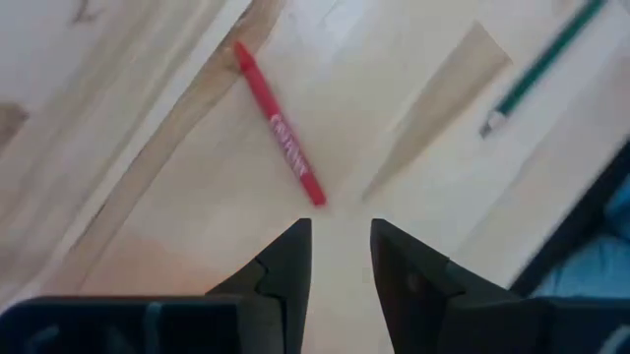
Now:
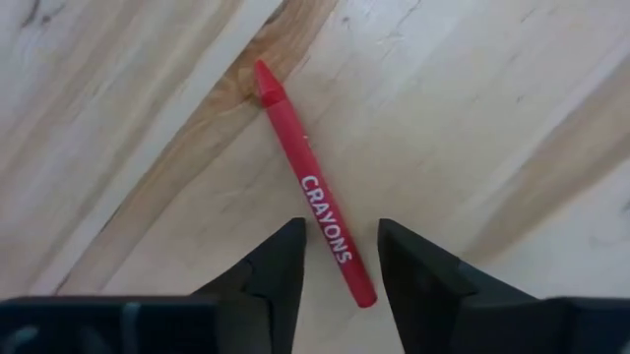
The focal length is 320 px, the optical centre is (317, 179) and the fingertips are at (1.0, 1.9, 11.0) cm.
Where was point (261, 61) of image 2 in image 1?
[239, 42]
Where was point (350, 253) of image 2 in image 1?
[305, 168]
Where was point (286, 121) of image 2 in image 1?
[258, 80]
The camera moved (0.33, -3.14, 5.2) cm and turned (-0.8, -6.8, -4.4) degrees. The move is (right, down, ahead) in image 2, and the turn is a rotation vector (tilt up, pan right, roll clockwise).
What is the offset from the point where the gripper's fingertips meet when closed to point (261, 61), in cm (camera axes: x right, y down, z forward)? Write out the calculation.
In image 1: (239, 42)
Lens distortion: small
Without the rotation = (239, 42) rotated by (0.8, 6.8, 4.4) degrees = (289, 35)
Disparity in x = 289 - 261 = 28 px
Pixels from centre = 289 - 317 = -28 px
Depth = (focal length · move right - pixels from centre · move ahead) / disparity = (320 · 0.33 - (-28) · 5.2) / 28 = (105.6 - (-145.6)) / 28 = 251.2 / 28 = 9.0 cm
Right of the camera = (x - centre x) · depth / focal length = (261 - 317) · 9.0 / 320 = -1.6 cm
Down from the camera = (y - centre y) · depth / focal length = (61 - 179) · 9.0 / 320 = -3.3 cm
Offset = (right, down, depth) - fingertips = (-1.6, -3.3, 9.0) - (1.0, 1.9, 11.0) = (-2.6, -5.2, -2.0) cm
Is that point where the fingertips would close? no
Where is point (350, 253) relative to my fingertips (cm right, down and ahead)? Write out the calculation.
In image 1: (305, 168)
Lens distortion: small
Without the rotation = (305, 168) rotated by (0.8, 6.8, 4.4) degrees = (344, 164)
Disparity in y = 164 - 253 = -89 px
Pixels from centre = 164 - 179 = -15 px
Depth = (focal length · move down - pixels from centre · move ahead) / disparity = (320 · (-3.14) - (-15) · 5.2) / (-89) = (-1004.8 - (-78)) / (-89) = -926.8 / (-89) = 10.4 cm
Right of the camera = (x - centre x) · depth / focal length = (350 - 317) · 10.4 / 320 = 1.1 cm
Down from the camera = (y - centre y) · depth / focal length = (253 - 179) · 10.4 / 320 = 2.4 cm
Offset = (right, down, depth) - fingertips = (1.1, 2.4, 10.4) - (1.0, 1.9, 11.0) = (0.1, 0.5, -0.6) cm
Is that point where the fingertips would close? yes
